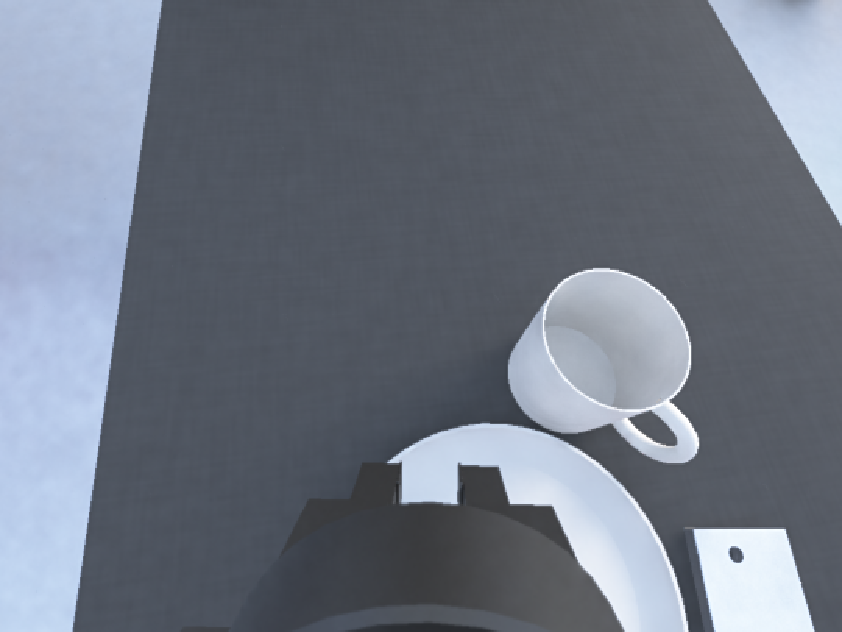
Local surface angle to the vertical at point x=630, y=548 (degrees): 72
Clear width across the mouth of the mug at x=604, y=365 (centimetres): 8
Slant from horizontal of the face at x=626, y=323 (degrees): 88
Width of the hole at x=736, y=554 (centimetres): 1
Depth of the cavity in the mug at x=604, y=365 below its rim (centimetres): 8
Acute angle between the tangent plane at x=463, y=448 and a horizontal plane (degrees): 21
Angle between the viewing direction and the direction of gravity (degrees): 24
